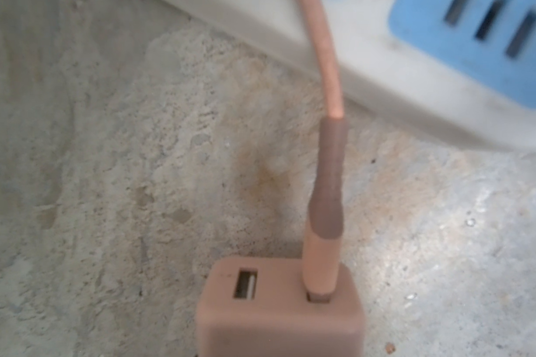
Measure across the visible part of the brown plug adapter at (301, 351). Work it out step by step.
Real span ≈ 3.9 cm
Edge pixels: (197, 351), (362, 351)
Apparent span = 362 - 197 = 165 px
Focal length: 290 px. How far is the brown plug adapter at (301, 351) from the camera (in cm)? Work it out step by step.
Distance from the camera = focal length * real span / apparent span = 290 * 3.9 / 165 = 6.9 cm
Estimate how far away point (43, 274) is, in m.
0.104
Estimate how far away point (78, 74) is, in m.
0.088
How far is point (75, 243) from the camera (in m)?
0.100
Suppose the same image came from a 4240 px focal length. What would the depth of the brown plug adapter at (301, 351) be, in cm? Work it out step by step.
Distance from the camera = focal length * real span / apparent span = 4240 * 3.9 / 165 = 100.2 cm
